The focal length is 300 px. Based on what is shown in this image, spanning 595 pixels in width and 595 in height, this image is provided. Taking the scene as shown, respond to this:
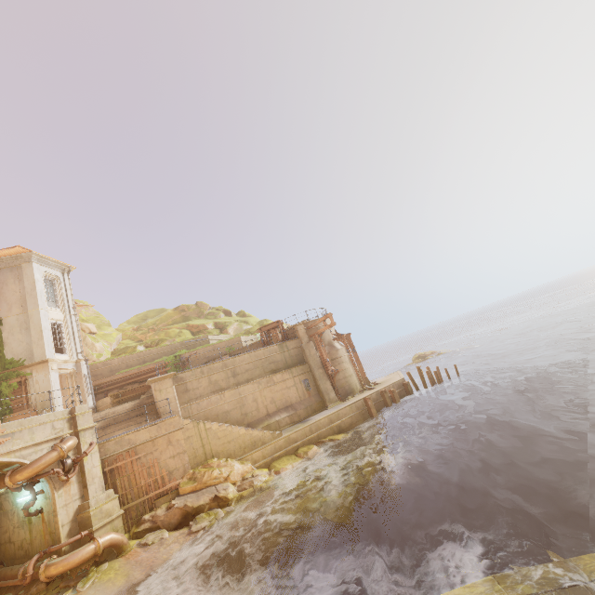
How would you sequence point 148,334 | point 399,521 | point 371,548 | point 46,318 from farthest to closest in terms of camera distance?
point 148,334
point 46,318
point 399,521
point 371,548

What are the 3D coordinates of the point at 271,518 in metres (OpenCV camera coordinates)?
(-1.09, 9.11, 12.27)

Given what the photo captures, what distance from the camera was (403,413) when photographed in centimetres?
2239

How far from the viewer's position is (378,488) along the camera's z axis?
1188 centimetres

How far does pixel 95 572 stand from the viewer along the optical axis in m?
11.4

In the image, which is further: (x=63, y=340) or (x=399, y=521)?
(x=63, y=340)

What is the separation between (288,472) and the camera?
54.1 ft

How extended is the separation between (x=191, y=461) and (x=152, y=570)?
192 inches

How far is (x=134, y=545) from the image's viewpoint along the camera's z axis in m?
12.6

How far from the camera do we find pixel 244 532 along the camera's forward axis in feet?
39.2

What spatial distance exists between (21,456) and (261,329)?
16563mm

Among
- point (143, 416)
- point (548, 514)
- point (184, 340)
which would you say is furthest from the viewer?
point (184, 340)

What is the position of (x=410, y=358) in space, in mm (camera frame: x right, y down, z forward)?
(26459, 14264, 69688)

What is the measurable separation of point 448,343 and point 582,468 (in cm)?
6847

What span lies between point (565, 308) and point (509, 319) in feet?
72.9

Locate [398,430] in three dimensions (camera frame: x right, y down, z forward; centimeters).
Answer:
(661, 874, 1950)

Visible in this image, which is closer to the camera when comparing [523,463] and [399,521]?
[399,521]

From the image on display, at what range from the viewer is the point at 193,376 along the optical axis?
19.9 meters

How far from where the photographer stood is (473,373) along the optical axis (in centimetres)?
2844

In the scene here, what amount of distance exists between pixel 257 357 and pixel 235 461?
7610 mm

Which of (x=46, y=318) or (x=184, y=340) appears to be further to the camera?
(x=184, y=340)

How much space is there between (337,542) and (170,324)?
35.3 metres

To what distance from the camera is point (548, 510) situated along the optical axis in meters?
8.00
